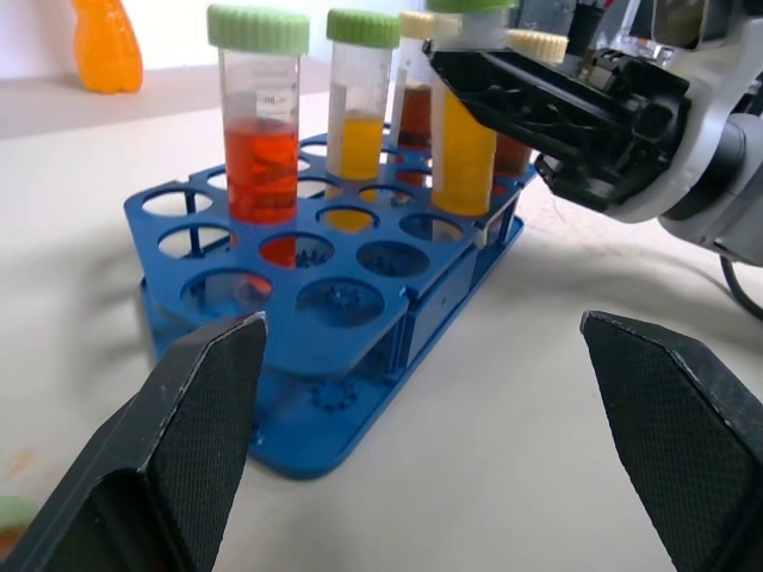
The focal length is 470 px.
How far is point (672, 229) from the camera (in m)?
0.223
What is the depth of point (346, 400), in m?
0.169
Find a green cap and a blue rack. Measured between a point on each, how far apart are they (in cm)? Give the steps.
Green cap: at (260, 30), depth ≈ 15.0 cm
Blue rack: at (388, 310), depth ≈ 14.9 cm
Gap across the image ≈ 9.9 cm
Depth gap = 15.0 - 14.9 = 0.1 cm
Straight-line distance = √(gap across the image² + depth gap²) = √(9.9² + 0.1²) = 9.9 cm
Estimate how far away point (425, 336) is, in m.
0.187
